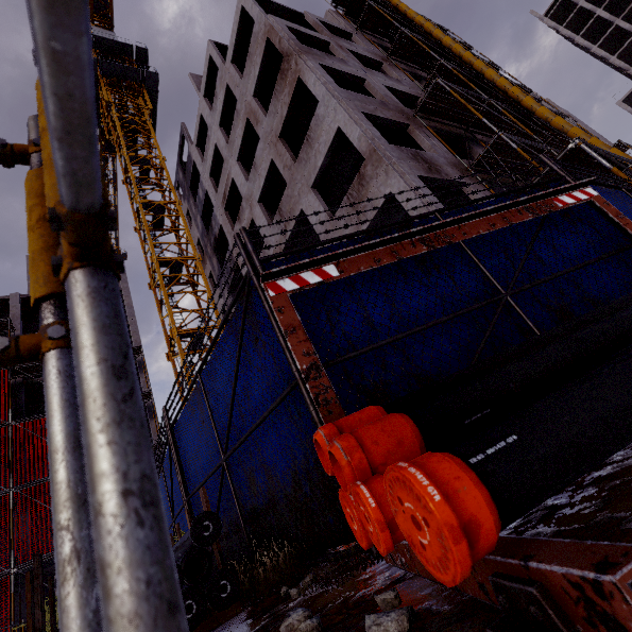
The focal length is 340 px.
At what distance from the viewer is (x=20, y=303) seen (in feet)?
90.2

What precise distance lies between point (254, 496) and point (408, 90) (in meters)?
21.3

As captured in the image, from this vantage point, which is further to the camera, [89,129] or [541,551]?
[541,551]

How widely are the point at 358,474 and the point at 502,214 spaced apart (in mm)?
2885

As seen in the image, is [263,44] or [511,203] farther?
[263,44]

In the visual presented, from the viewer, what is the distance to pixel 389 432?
159 centimetres

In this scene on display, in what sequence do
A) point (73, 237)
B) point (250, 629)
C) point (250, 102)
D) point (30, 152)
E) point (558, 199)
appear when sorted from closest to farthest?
point (73, 237) → point (30, 152) → point (250, 629) → point (558, 199) → point (250, 102)

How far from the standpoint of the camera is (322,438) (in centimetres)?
180

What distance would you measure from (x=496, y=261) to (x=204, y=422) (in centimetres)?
391

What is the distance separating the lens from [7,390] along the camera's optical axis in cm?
2407

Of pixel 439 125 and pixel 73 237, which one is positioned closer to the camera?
pixel 73 237

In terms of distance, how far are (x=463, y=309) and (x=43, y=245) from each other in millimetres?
2933

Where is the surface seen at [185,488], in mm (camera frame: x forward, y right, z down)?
(5215, -1997, 2627)

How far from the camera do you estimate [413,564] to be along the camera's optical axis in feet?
4.52

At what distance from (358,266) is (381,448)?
155 centimetres

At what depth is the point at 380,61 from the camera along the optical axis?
20.3m

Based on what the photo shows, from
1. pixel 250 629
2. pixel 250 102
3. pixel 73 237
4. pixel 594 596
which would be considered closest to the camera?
pixel 73 237

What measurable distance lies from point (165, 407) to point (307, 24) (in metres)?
25.0

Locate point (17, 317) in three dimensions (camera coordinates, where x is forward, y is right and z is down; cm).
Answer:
(2641, -2347, 7)

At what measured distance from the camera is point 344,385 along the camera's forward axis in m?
2.58

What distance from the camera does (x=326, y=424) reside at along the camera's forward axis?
189 cm

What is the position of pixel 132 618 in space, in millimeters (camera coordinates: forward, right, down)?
(230, -123, 203)

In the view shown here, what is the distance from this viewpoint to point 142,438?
0.98 feet
